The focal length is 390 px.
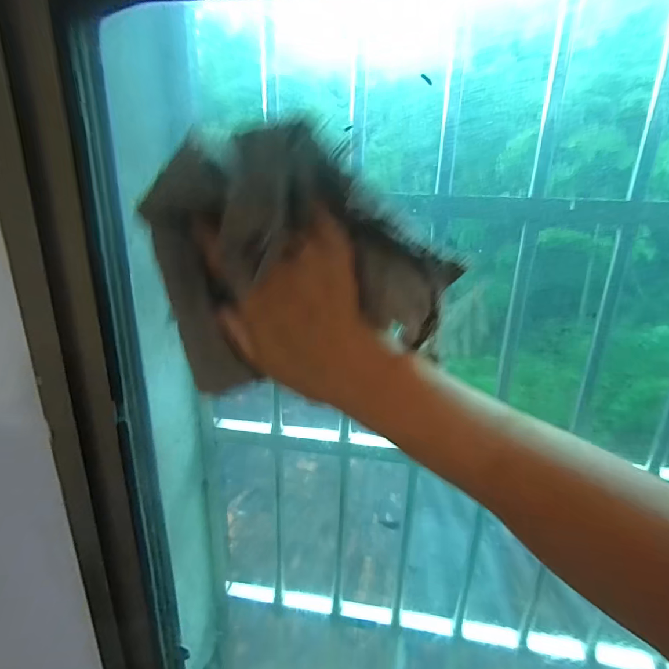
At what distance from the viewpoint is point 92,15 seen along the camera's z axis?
0.27 metres

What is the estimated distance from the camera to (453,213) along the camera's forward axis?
0.46 metres

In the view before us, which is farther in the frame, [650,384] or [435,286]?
[650,384]

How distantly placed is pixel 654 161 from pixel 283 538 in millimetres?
708

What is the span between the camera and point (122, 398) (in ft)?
1.11

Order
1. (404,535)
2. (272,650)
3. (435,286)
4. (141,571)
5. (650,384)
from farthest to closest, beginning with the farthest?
(272,650)
(404,535)
(650,384)
(141,571)
(435,286)

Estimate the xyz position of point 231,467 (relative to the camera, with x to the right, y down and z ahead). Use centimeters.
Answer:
(-16.9, 21.8, 63.2)

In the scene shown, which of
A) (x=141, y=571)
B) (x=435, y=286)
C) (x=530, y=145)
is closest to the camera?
(x=435, y=286)

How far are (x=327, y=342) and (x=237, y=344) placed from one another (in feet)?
0.22

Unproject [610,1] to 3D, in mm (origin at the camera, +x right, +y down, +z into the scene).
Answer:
(267, -322, 373)

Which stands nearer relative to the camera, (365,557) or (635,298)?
(635,298)

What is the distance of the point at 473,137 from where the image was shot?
0.43m

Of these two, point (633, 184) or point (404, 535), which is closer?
point (633, 184)

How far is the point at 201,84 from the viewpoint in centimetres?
47.5

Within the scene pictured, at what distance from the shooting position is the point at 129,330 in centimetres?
34.3

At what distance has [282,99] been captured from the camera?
0.46 metres

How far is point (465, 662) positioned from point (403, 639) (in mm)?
170

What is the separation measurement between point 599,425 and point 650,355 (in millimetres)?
105

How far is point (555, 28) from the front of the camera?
1.261ft

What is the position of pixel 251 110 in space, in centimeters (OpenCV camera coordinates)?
(-11.3, -30.6, 52.7)

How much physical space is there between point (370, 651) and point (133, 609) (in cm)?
100.7

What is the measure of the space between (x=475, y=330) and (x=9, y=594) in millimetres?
765

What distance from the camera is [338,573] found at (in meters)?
0.64
